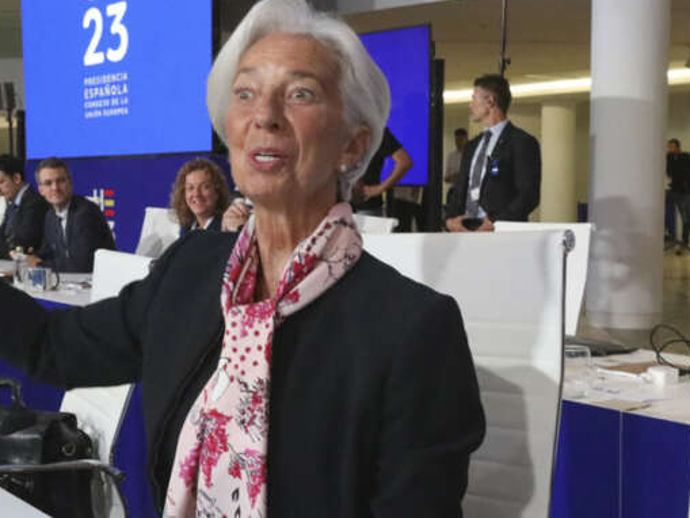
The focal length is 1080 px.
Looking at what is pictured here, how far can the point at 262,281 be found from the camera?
1560 mm

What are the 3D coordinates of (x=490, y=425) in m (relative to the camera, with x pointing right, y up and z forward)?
(0.24, -0.27, 1.79)

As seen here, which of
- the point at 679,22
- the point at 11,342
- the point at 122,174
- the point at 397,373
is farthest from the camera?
the point at 679,22

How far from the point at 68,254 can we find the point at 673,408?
13.1ft

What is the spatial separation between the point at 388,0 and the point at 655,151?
2602 mm

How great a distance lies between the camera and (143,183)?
27.0 feet

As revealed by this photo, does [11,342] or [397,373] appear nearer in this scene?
[397,373]

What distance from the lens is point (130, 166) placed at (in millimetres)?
8360

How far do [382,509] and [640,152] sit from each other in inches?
268

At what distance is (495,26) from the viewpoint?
10895mm

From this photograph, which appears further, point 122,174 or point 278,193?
point 122,174

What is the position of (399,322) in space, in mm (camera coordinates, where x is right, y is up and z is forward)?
(68, -81, 1385)

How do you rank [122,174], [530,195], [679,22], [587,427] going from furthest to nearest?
[679,22] > [122,174] > [530,195] > [587,427]

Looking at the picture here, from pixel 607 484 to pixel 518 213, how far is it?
3355 millimetres

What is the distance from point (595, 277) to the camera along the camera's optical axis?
790cm

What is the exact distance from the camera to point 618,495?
224 cm

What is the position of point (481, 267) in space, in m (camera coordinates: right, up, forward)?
(0.23, -0.02, 1.87)

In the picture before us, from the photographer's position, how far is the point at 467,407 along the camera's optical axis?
139cm

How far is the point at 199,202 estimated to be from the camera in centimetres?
510

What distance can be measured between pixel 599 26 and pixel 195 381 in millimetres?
6842

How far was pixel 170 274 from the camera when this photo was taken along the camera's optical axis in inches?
65.0

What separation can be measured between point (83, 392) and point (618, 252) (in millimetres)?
5843
